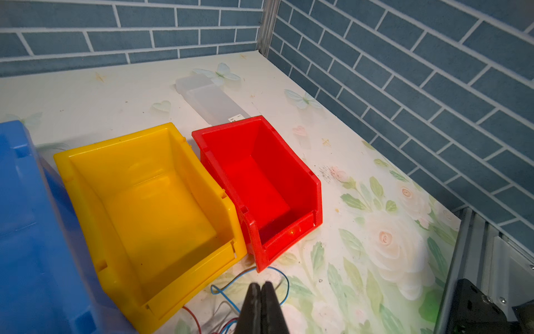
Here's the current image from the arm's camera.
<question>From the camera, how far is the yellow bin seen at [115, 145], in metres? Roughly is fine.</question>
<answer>0.21 m</answer>
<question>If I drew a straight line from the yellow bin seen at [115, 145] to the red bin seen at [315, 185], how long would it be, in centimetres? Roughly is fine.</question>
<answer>24 cm</answer>
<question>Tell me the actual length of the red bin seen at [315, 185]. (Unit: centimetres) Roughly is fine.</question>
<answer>18 cm</answer>
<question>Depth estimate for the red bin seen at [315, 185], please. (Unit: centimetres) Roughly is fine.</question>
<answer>25 cm</answer>
